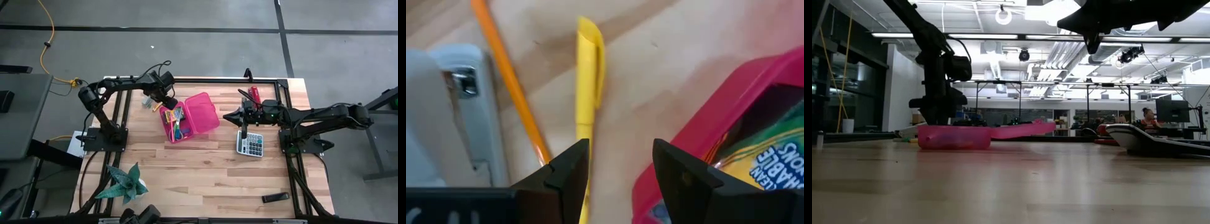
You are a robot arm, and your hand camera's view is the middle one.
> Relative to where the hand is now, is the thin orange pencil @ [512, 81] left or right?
Easy: left.
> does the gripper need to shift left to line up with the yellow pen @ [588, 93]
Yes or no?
yes
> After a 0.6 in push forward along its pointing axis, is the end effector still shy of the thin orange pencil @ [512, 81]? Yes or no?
yes
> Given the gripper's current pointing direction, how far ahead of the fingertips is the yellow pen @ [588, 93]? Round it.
Roughly 1 in.
